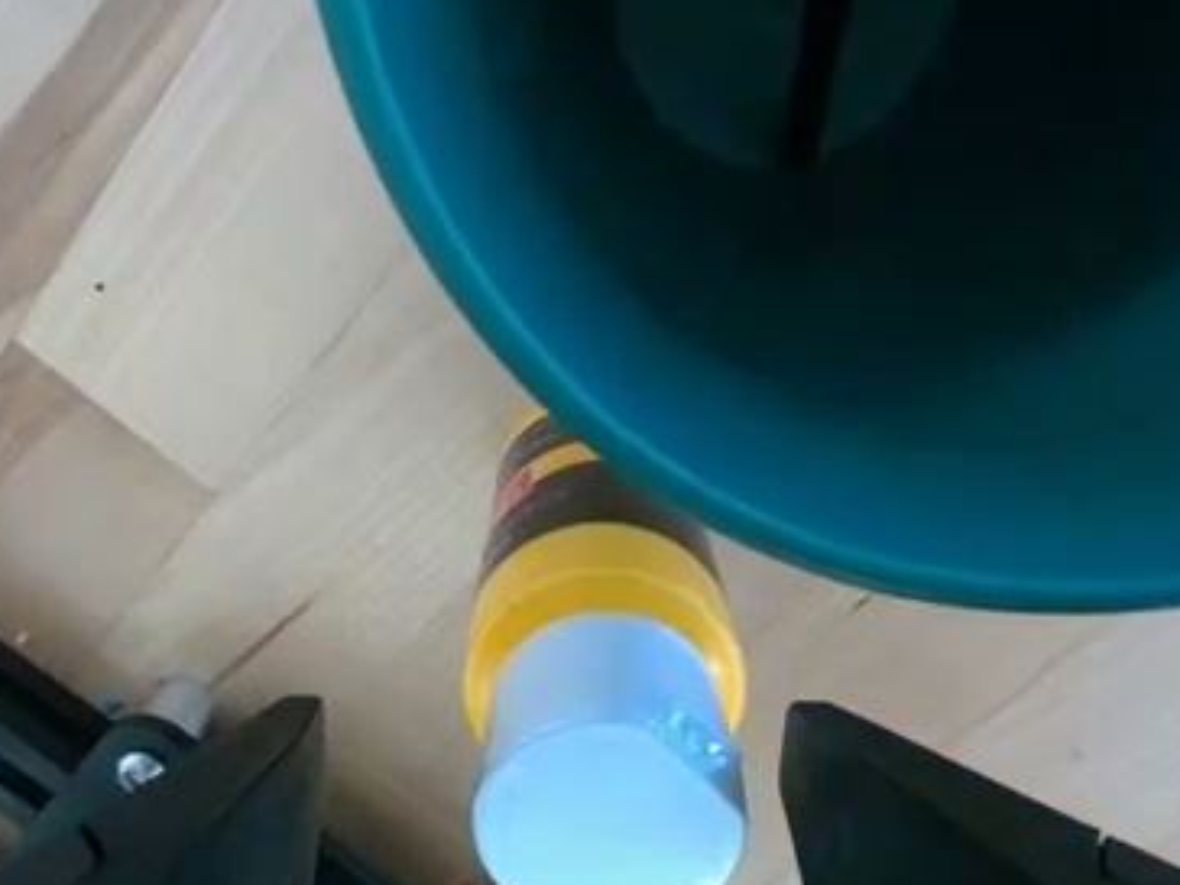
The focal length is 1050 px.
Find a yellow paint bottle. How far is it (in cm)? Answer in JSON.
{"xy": [607, 666], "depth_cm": 10.8}
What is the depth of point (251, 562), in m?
0.21
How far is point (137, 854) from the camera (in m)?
0.07
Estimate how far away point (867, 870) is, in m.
0.09
